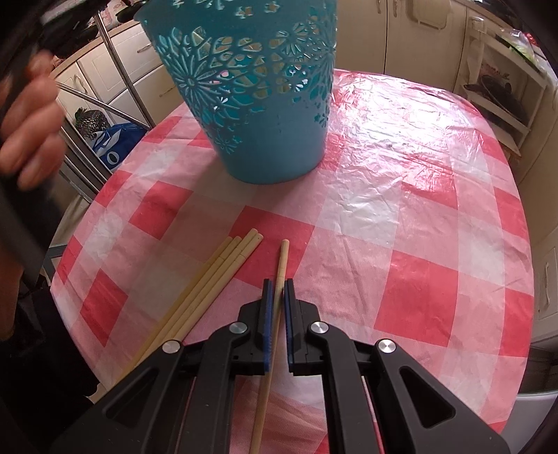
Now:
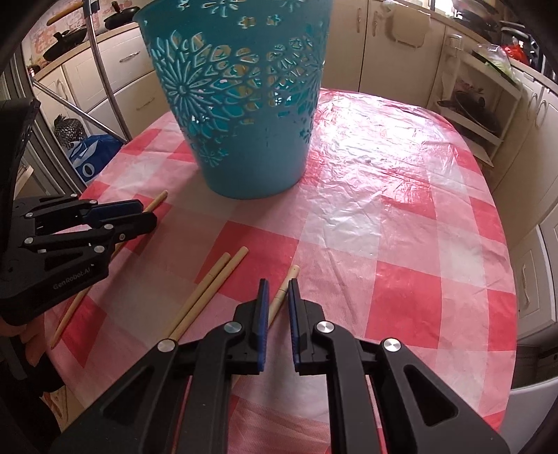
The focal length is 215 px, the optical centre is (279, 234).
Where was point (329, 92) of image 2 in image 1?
[351, 74]
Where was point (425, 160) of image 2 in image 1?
[449, 146]
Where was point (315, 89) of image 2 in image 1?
[327, 73]
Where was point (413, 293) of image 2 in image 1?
[428, 286]
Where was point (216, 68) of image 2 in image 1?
[220, 60]
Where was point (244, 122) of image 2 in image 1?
[254, 110]
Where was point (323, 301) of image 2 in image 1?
[335, 289]
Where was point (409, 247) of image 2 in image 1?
[427, 237]
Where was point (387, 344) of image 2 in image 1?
[382, 345]
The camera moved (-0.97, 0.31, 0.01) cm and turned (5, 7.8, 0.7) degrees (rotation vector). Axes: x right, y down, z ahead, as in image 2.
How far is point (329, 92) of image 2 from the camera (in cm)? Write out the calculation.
Match in image 1: (351, 74)
Lens distortion: too large to triangulate
Depth ≈ 30.0 cm
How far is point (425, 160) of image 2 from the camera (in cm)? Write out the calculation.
Match in image 1: (449, 146)
Lens distortion: too large to triangulate
Depth ≈ 20.0 cm
